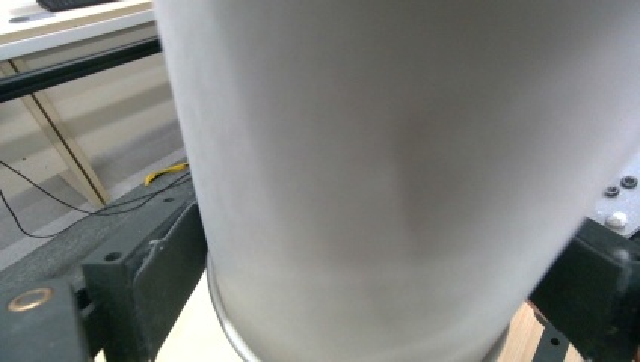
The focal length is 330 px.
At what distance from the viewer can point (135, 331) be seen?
64 mm

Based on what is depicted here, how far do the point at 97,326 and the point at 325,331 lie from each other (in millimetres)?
44

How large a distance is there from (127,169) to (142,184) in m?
0.152

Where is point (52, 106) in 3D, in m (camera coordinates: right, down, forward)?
(-0.936, -0.260, 1.137)

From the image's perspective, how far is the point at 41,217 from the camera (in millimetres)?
1254

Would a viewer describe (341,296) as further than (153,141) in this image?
No

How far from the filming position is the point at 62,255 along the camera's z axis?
1238 mm

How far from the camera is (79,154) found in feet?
4.188

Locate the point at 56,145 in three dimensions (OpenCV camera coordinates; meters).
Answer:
(-0.968, -0.128, 1.195)

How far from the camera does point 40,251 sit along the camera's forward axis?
1249 mm

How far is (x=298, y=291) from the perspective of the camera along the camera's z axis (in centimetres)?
6.1

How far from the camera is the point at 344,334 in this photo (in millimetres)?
64

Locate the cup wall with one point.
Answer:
[393,166]

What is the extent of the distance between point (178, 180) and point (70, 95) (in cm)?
54.8

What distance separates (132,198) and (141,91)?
1.571ft

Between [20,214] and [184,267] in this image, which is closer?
[184,267]

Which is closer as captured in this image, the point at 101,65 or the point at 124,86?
the point at 101,65

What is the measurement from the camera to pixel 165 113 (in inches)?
60.32
